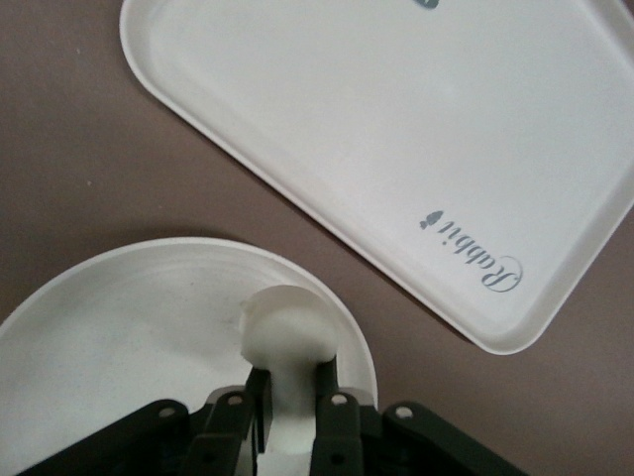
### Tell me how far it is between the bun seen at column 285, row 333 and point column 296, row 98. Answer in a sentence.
The Euclidean distance from the bun seen at column 285, row 333 to point column 296, row 98 measures 12.4 centimeters.

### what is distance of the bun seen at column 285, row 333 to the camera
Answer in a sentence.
From the lens, the bun seen at column 285, row 333 is about 14.6 centimeters away.

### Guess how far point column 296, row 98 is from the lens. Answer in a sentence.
The distance between the lens and point column 296, row 98 is 20.2 centimeters.

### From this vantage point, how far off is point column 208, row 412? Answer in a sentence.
The distance between the camera and point column 208, row 412 comes out to 12.1 centimeters.

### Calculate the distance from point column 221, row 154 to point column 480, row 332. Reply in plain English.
Straight-line distance, point column 221, row 154 to point column 480, row 332: 19.6 centimeters.

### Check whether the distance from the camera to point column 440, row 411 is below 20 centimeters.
nope

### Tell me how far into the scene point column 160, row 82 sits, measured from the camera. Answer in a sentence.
Point column 160, row 82 appears at a camera distance of 18.3 centimeters.

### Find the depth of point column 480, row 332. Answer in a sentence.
The camera sees point column 480, row 332 at a depth of 25.2 centimeters.

